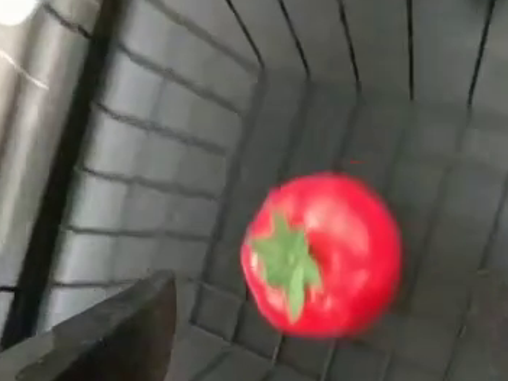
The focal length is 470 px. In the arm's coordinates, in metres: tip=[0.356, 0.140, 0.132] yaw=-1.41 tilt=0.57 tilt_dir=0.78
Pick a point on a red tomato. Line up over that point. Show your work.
Red tomato: pixel (323, 254)
Where the gripper would land: (383, 277)
Error right in the image ≈ -0.021 m
Error up in the image ≈ 0.009 m
Image right, in the arm's axes = (cos(yaw), sin(yaw)) = (cos(-1.41), sin(-1.41)) = (0.160, -0.987)
Image up, in the arm's axes = (-sin(yaw), cos(yaw)) = (0.987, 0.160)
Move = error right * image right + error up * image up = -0.021 * (0.160, -0.987) + 0.009 * (0.987, 0.160) = (0.006, 0.022) m
New position = tip + move = (0.356, 0.140) + (0.006, 0.022) = (0.362, 0.162) m
Distance to move = sqrt(0.006^2 + 0.022^2) = 0.023 m
Lined up before the move (within 0.02 m)? 0.023 >= 0.02, so no
